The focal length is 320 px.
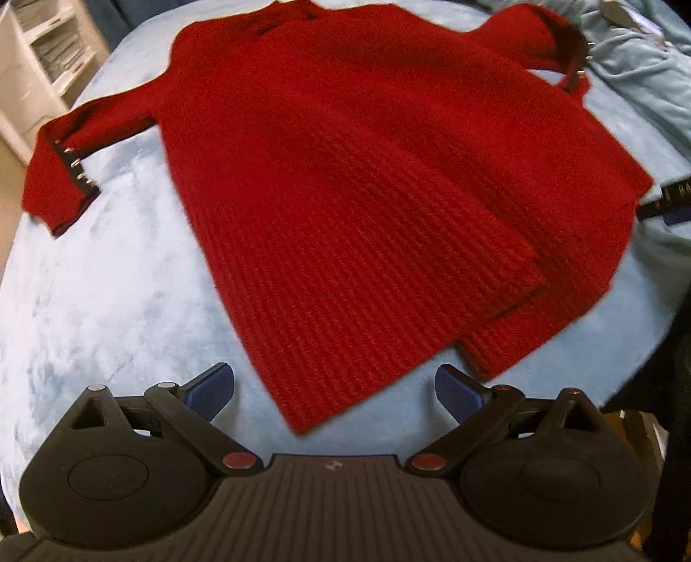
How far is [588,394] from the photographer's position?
13.6cm

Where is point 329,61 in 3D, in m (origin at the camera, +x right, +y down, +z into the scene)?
(-0.005, -0.235, 0.268)

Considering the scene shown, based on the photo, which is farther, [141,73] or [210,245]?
[141,73]

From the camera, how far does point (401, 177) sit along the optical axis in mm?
178

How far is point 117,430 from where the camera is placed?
61 millimetres

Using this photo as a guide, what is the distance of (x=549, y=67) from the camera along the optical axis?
31.1cm

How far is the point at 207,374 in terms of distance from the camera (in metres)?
0.118

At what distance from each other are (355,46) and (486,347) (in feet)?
1.032

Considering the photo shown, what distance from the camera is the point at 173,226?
8.25 inches

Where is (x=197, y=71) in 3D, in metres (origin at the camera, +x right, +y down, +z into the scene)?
(-0.166, -0.265, 0.294)

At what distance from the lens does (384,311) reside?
15.8 cm

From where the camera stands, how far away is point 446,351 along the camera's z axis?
156mm

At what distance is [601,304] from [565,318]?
4.8cm

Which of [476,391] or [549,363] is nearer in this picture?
[476,391]

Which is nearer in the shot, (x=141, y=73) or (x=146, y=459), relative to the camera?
(x=146, y=459)

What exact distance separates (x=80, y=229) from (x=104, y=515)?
28.8cm

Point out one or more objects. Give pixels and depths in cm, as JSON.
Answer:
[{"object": "red sweater", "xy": [345, 173], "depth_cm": 19.4}]

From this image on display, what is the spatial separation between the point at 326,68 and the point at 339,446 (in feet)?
1.049
